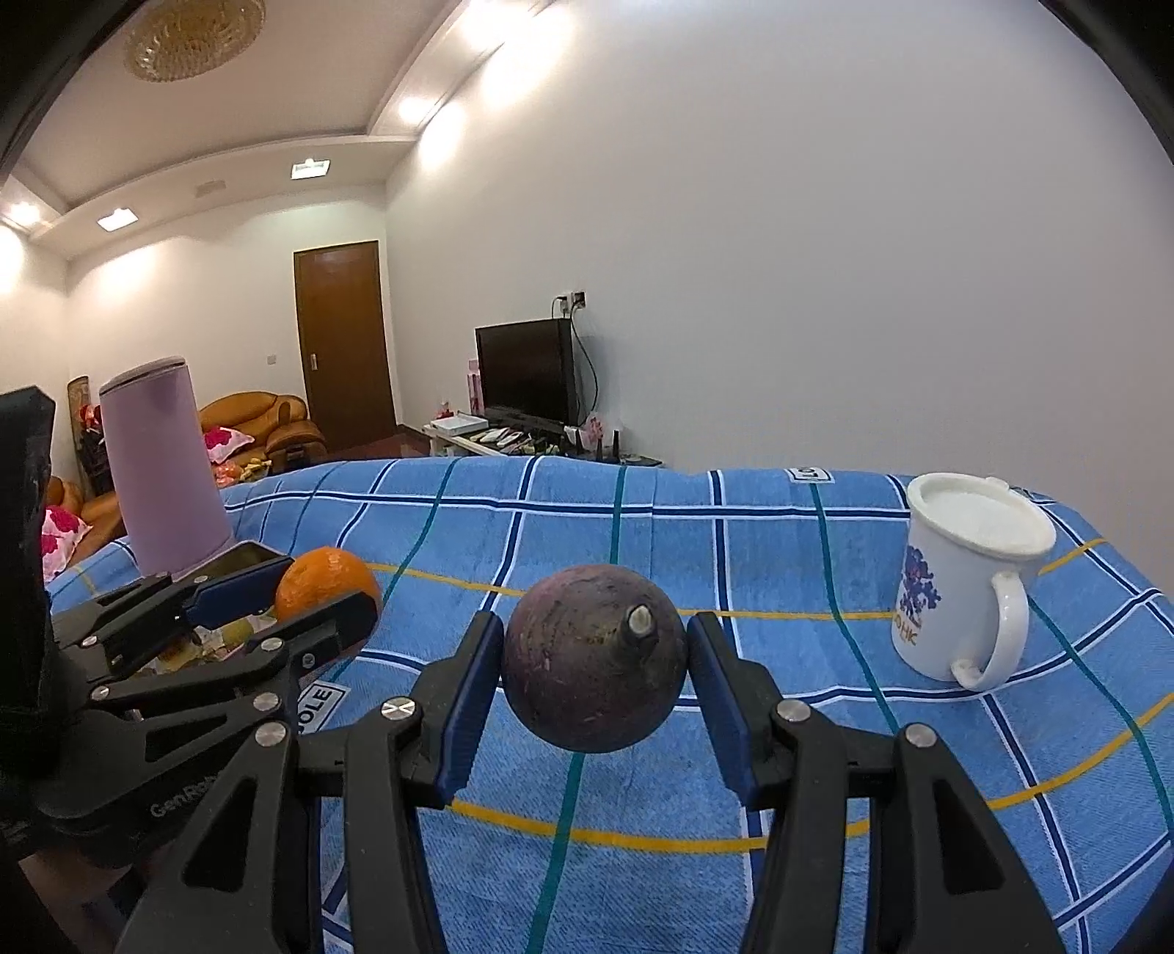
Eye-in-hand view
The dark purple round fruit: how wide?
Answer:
Around 1.8 inches across.
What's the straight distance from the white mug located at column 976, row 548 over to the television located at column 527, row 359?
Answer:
It's about 76.2 inches.
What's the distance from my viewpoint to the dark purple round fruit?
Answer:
3.8 inches or so.
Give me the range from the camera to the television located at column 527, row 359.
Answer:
The television located at column 527, row 359 sits about 75.2 inches away.
